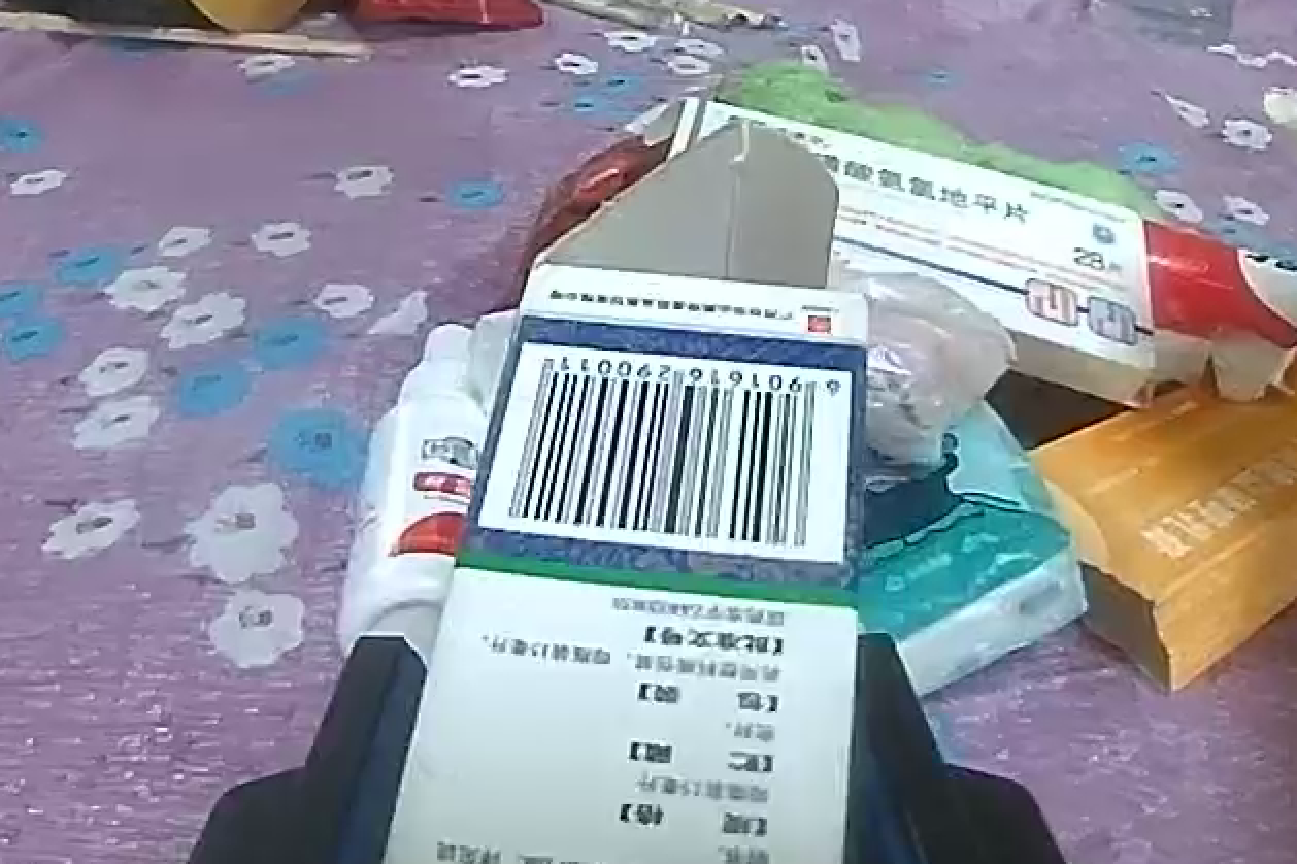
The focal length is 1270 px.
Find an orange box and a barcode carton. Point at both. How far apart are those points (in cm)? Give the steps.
Orange box: pixel (1203, 506), depth ≈ 22.9 cm
Barcode carton: pixel (629, 766), depth ≈ 9.4 cm
Offset across the image ≈ 11.3 cm
Depth offset = 22.9 - 9.4 = 13.5 cm
Total distance = √(offset across the image² + depth offset²) = √(11.3² + 13.5²) = 17.6 cm
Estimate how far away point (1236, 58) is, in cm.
57.0
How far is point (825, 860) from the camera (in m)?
0.089
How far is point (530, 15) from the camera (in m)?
0.537
